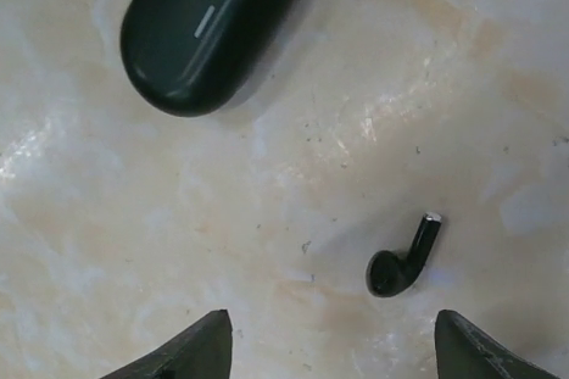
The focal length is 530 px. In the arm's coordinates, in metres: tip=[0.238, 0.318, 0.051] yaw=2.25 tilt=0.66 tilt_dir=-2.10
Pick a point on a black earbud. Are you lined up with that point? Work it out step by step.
Black earbud: pixel (391, 273)
Going straight down, the gripper lands at: (360, 283)
Error right in the image ≈ 0.013 m
Error up in the image ≈ 0.008 m
Image right, in the arm's axes = (cos(yaw), sin(yaw)) = (cos(2.25), sin(2.25)) = (-0.628, 0.778)
Image up, in the arm's axes = (-sin(yaw), cos(yaw)) = (-0.778, -0.628)
Move = error right × image right + error up × image up = 0.013 × (-0.628, 0.778) + 0.008 × (-0.778, -0.628) = (-0.014, 0.005) m
New position = tip + move = (0.238, 0.318) + (-0.014, 0.005) = (0.224, 0.323) m
Distance to move = √((-0.014)² + 0.005²) = 0.015 m
Lined up (within 0.02 m)? 0.015 < 0.02, so yes
